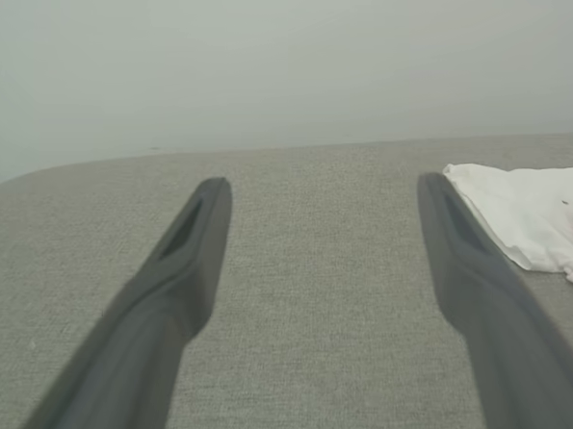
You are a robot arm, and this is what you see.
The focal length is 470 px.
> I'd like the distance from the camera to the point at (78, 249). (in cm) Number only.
37.6
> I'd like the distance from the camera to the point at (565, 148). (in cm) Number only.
41.4
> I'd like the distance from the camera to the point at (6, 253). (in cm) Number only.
38.9
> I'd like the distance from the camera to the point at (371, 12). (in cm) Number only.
55.8
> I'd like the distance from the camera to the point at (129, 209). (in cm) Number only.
41.8
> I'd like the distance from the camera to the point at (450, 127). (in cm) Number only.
62.5
